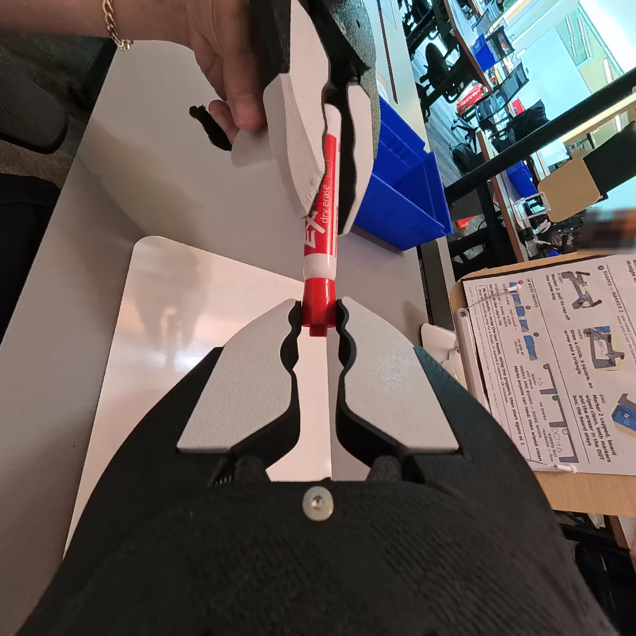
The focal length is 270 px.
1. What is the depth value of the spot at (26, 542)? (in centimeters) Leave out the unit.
16.4
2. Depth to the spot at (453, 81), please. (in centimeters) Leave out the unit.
273.0
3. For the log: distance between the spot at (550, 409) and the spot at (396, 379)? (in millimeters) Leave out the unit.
421
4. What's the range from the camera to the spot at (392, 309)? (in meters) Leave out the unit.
0.495
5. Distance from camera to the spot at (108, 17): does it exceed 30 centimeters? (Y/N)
N
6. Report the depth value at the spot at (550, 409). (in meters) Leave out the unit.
0.364
